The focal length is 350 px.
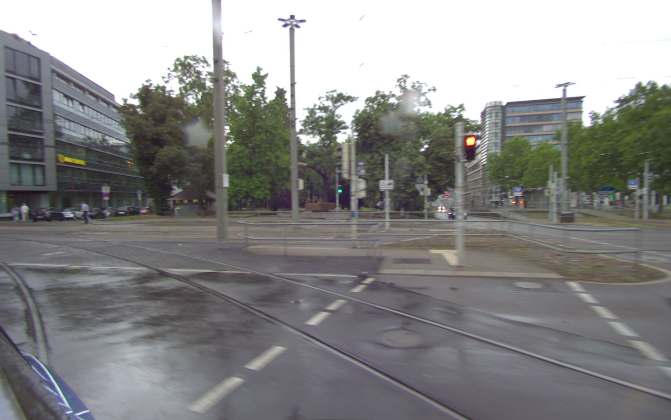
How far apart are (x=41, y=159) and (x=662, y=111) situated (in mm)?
70015

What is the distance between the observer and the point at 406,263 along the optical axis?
8718 mm

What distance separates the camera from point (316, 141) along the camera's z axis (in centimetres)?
3800

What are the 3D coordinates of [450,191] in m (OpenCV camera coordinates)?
(12.19, -1.69, 35.30)

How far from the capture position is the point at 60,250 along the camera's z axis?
42.2ft

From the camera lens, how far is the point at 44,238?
1885 cm

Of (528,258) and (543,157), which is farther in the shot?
(543,157)

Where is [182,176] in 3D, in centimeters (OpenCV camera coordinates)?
(-1441, -310, 3404)

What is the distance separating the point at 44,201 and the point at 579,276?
53.7 m

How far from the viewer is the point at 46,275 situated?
26.5 feet

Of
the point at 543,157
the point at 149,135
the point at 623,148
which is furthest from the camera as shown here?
the point at 543,157

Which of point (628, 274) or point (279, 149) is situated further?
point (279, 149)

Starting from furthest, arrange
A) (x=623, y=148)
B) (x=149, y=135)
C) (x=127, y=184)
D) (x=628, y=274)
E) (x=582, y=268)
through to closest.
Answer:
1. (x=127, y=184)
2. (x=623, y=148)
3. (x=149, y=135)
4. (x=582, y=268)
5. (x=628, y=274)

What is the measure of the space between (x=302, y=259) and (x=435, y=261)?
3592 millimetres

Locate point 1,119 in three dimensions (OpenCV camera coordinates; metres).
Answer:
(-34.85, -9.15, 36.97)

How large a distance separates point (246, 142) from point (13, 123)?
27.5 metres

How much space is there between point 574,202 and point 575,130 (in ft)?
47.9

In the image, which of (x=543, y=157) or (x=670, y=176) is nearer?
(x=670, y=176)

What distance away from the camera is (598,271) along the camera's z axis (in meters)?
7.55

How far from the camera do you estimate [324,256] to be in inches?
411

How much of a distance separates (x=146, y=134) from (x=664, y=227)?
41.9 metres

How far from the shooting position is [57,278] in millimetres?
7795

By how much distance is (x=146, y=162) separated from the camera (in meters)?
36.1
